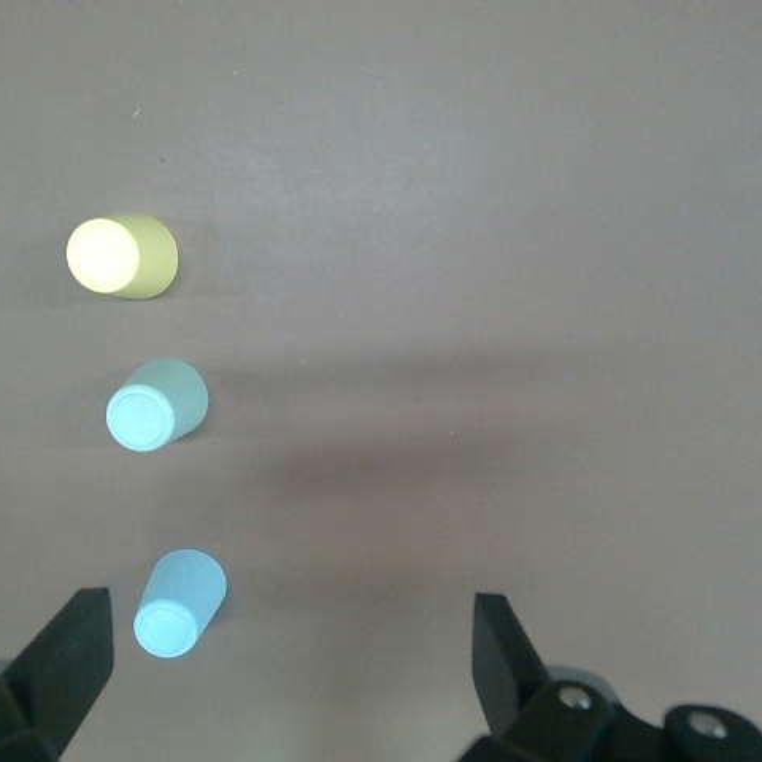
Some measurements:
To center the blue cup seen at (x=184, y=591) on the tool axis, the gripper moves 11.5 cm left and 15.3 cm down.
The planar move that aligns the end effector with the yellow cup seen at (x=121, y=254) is 15.4 cm left and 12.2 cm up.
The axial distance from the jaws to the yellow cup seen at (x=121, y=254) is 32.6 cm.
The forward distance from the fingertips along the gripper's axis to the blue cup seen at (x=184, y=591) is 33.3 cm.
